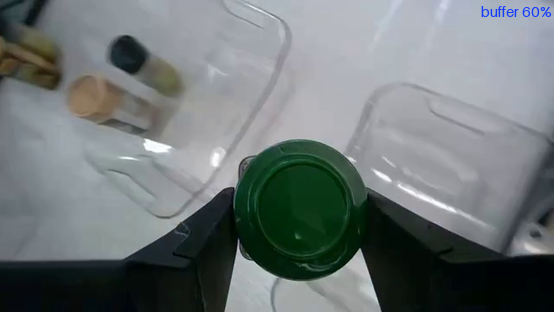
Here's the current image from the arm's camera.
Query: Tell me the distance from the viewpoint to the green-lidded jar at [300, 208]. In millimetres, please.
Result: Seen from the camera, the green-lidded jar at [300, 208] lies at a depth of 91 mm.
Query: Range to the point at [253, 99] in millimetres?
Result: The depth at the point at [253, 99] is 412 mm.
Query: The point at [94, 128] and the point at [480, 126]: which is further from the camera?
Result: Between the point at [94, 128] and the point at [480, 126], the one lying at greater depth is the point at [94, 128].
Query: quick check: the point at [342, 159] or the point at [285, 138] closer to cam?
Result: Of the point at [342, 159] and the point at [285, 138], the shallower in depth is the point at [342, 159].
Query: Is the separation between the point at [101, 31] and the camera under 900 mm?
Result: yes
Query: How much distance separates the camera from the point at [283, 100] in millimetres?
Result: Looking through the camera, the point at [283, 100] is about 401 mm away.
